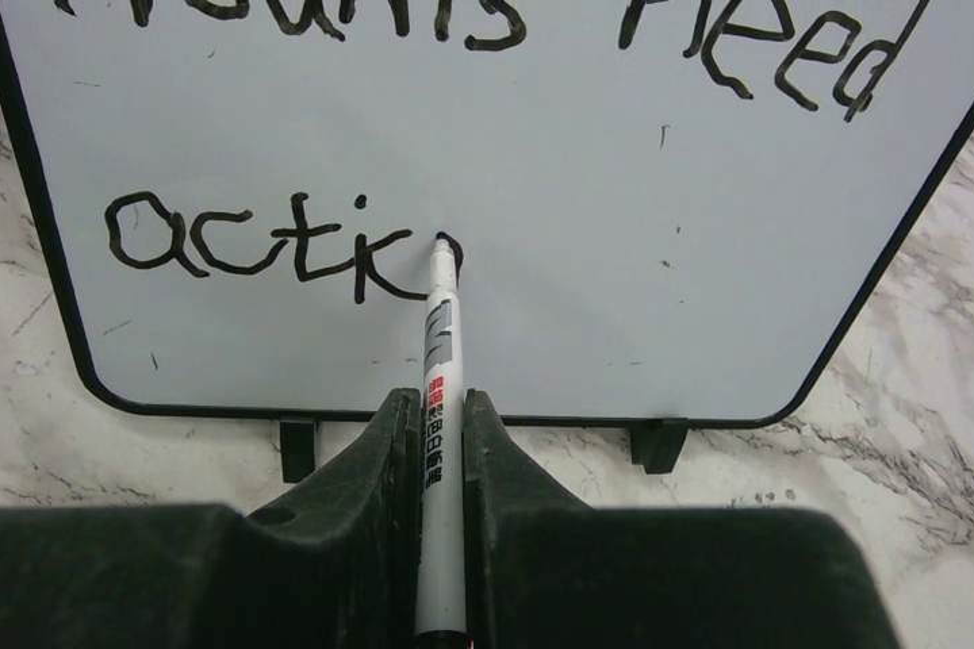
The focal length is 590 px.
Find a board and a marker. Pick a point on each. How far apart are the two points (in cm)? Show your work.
Board: pixel (671, 156), depth ~ 19.0 cm
Marker: pixel (440, 591), depth ~ 10.0 cm
Difference in the image plane ~ 12.4 cm
Depth difference = 19.0 - 10.0 = 9.0 cm
Total distance = sqrt(difference in the image plane**2 + depth difference**2) = sqrt(12.4**2 + 9.0**2) = 15.3 cm
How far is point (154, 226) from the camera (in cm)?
18.5
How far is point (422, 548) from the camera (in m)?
0.108
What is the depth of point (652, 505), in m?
0.288
